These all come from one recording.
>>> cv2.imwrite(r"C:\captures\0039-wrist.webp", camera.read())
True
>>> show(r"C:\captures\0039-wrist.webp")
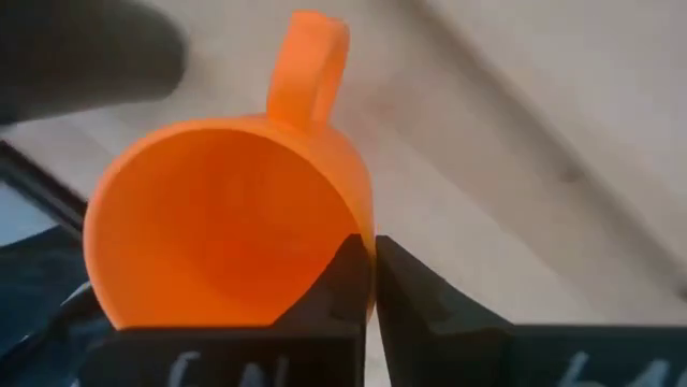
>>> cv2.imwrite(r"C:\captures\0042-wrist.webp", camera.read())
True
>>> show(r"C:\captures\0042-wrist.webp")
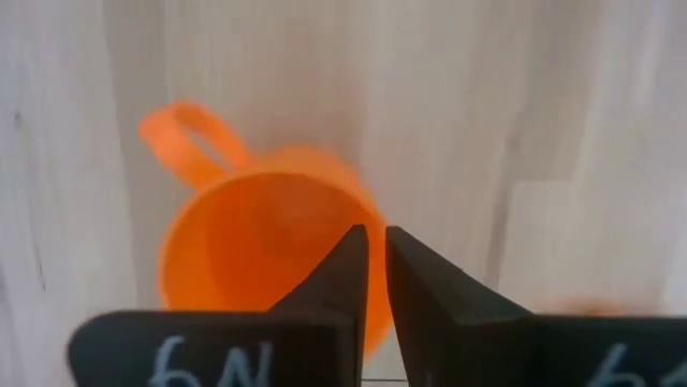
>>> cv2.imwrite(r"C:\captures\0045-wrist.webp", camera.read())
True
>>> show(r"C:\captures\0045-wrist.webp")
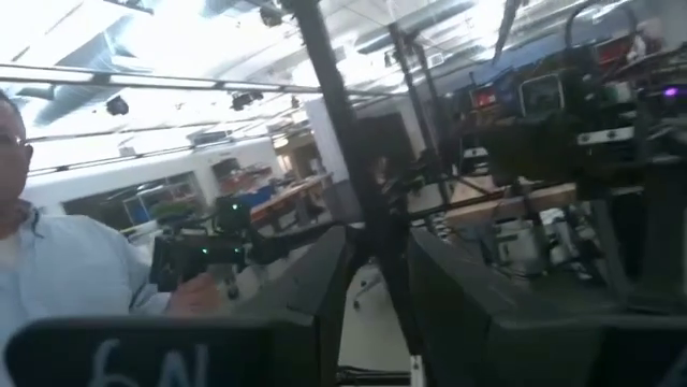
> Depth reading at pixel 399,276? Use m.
0.605 m.
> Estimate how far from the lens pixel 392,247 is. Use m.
0.586 m.
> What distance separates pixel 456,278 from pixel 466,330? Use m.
0.011 m.
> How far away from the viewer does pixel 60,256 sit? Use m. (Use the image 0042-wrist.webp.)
0.236 m.
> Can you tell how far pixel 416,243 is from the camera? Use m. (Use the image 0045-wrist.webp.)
0.097 m.
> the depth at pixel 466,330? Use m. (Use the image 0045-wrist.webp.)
0.068 m.
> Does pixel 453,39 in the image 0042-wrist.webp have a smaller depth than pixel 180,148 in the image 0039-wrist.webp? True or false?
False.
